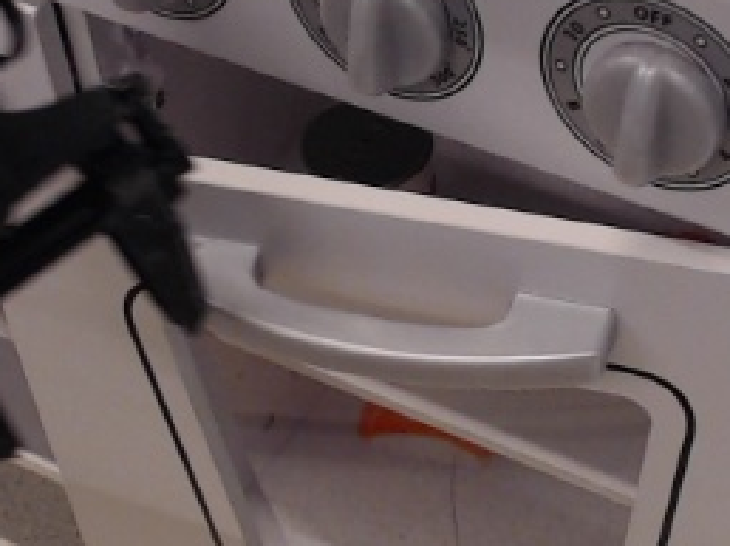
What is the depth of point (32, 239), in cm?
41.7
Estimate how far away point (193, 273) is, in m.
0.438
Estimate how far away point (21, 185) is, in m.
0.401
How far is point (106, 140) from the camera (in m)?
0.422
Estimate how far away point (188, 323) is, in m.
0.445
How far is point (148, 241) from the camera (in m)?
0.423
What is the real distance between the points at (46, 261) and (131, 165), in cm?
3.2
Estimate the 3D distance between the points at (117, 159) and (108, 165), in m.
0.002
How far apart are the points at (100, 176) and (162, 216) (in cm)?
1.8
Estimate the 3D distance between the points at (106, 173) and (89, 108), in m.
0.016
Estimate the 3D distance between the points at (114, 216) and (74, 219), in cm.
1.2
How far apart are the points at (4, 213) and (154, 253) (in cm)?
4.1
